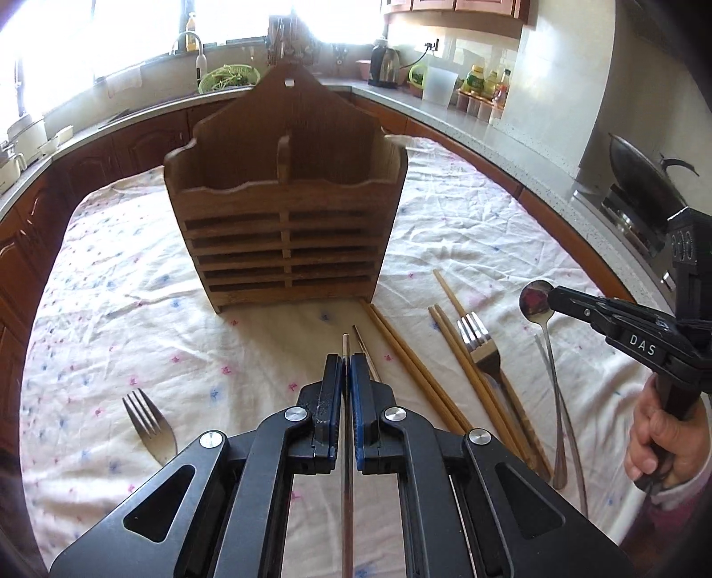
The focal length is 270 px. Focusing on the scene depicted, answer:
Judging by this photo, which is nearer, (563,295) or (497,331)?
(563,295)

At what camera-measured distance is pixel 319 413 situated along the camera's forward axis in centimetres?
7.8

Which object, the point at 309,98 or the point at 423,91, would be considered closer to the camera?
the point at 309,98

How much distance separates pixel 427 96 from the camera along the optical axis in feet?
2.666

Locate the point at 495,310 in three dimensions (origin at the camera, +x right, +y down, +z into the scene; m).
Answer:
(0.159, 0.019, 0.254)

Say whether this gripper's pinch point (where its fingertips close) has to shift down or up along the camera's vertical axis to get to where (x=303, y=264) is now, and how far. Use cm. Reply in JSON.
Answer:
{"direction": "up", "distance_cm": 5.5}

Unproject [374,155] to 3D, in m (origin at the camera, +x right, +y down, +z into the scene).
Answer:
(0.024, -0.102, 0.187)

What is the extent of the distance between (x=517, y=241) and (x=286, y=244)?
0.338 meters

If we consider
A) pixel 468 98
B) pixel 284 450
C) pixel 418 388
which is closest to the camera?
pixel 284 450

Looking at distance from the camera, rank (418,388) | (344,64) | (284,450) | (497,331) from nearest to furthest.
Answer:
(284,450) → (418,388) → (497,331) → (344,64)

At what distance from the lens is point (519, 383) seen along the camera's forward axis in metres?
0.200

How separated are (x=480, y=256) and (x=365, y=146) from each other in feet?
0.674

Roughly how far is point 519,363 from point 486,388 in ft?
0.174

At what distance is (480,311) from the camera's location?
25.1 cm

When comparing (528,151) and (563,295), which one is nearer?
(563,295)

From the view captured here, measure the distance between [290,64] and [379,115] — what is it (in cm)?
90.2

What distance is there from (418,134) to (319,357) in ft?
2.550

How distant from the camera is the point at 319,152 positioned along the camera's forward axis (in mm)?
188

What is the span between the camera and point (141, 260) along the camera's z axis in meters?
0.253

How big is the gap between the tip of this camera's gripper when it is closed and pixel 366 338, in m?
0.093

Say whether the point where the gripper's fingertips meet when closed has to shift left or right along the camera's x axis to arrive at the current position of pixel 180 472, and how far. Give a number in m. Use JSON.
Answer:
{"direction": "left", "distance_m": 0.039}

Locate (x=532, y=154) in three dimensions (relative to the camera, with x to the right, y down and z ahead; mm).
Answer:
(560, -405, 591)

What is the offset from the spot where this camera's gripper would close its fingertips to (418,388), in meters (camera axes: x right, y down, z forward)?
(0.058, 0.039, 0.064)

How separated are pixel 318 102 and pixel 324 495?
0.268 meters

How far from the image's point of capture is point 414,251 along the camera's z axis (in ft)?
0.979

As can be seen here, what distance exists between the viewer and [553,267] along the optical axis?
31.3cm

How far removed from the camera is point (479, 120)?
2.561 feet
